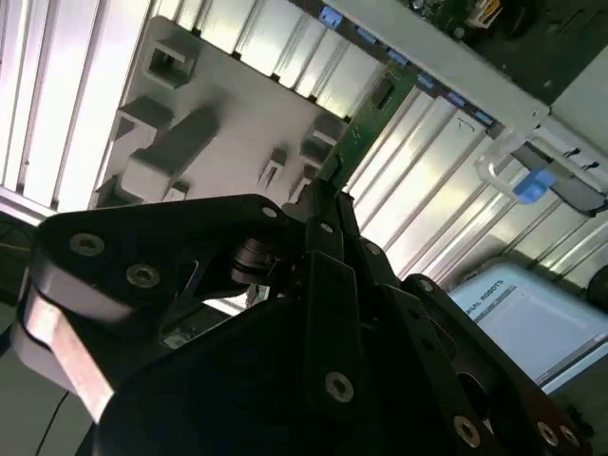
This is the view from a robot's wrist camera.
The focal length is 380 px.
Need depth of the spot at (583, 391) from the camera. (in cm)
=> It's about 174.8 centimetres away.
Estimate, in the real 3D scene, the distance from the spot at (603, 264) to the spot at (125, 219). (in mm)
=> Approximately 531 millimetres.
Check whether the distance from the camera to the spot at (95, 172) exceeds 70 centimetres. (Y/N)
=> N.
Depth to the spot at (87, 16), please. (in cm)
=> 33.1 centimetres, roughly.
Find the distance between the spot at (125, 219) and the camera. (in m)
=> 0.083 metres, roughly.
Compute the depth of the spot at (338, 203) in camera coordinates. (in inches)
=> Maybe 6.1 inches.
